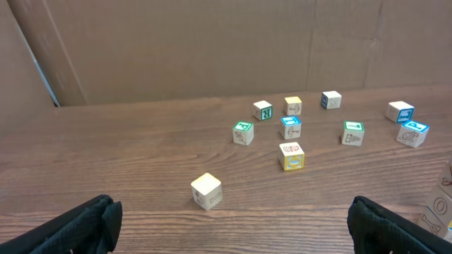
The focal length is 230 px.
Query: If something is placed just left of the green-faced cube at (354, 127) in the picture, is it on the side of the green-faced cube at (354, 127) that faces the cream cube at (206, 185)?
Result: Yes
Query: For the green-faced cube at (354, 127) to come late in a sideways sweep across the picture, which side should the sweep start on, right or left?
Result: Left
Query: For someone facing the lens head-on, which arm, right or left, would have to reach across their body to touch the blue-faced cube at (413, 131)?
Result: Right
Query: If this photo were printed and then turned round through a full circle, which side would the blue-faced cube at (413, 131) be on, right or left?
Result: Right
